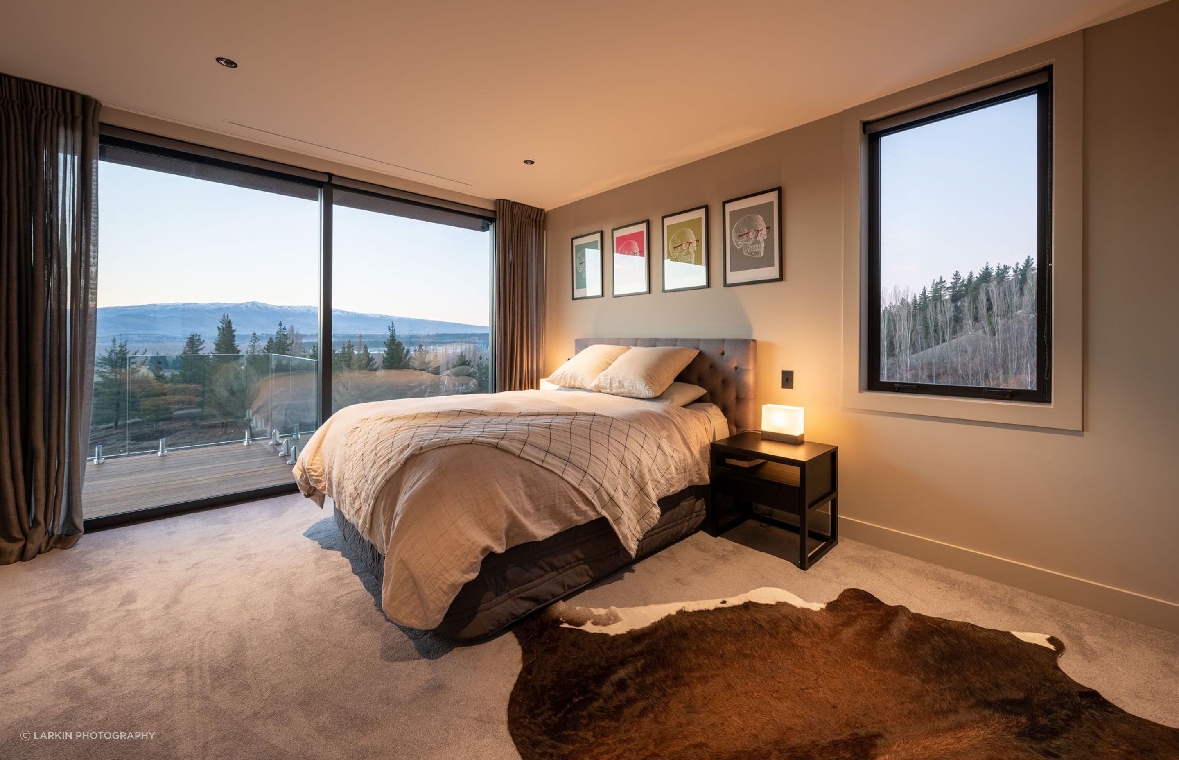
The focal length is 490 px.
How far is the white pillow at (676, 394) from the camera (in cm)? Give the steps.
Endpoints: (652, 399), (706, 390)
Physical size ≈ 34.4 cm
Size in pixels = sqrt((706 - 652)^2 + (399 - 390)^2) = 55 px
Distance from the camera = focal length * physical size / size in pixels = 490 * 34.4 / 55 = 306.5 cm
